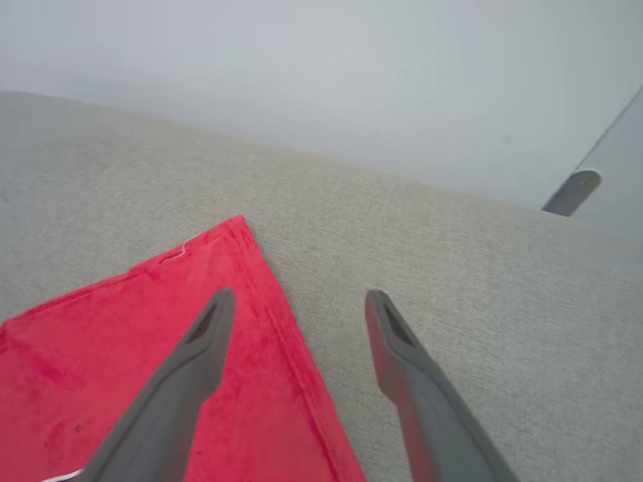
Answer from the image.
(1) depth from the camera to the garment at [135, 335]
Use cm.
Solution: 23.9
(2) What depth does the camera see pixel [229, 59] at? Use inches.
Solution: 19.5
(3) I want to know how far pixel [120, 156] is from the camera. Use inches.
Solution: 14.0
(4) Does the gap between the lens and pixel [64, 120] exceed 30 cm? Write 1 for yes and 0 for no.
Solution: 1
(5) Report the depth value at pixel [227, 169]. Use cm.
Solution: 35.2
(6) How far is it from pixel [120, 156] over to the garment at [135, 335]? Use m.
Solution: 0.221
